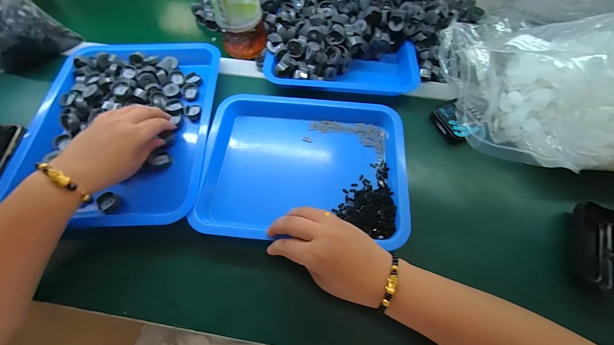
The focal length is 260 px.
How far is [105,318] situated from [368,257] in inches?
15.16

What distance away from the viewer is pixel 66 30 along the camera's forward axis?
1.563 ft

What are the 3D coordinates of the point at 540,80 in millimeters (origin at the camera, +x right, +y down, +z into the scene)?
(358, -141, 399)

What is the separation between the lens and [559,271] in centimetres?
32.0

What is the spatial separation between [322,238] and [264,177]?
0.168 meters

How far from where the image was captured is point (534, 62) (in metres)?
0.384

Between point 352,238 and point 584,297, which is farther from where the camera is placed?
point 584,297

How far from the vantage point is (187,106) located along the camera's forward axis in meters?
0.425

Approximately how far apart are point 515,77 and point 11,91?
0.862 m

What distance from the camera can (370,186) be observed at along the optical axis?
375 mm

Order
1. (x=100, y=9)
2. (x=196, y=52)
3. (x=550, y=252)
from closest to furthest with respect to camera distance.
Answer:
(x=550, y=252) < (x=196, y=52) < (x=100, y=9)

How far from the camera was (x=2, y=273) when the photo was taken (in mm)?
255

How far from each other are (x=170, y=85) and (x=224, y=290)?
0.344 meters

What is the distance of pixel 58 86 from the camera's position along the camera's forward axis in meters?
0.416

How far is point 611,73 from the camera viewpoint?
0.321 m

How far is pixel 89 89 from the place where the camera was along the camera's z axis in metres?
0.420

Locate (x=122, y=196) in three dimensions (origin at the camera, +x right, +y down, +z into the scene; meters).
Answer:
(-0.255, 0.033, 0.359)

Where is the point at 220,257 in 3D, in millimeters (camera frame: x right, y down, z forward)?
(-110, 108, 329)

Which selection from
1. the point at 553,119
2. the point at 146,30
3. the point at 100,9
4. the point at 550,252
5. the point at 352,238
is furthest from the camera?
the point at 146,30

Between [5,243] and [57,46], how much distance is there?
1.328 ft

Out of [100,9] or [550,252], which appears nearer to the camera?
[550,252]

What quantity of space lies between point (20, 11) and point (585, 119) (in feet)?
2.869

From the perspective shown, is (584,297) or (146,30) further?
(146,30)
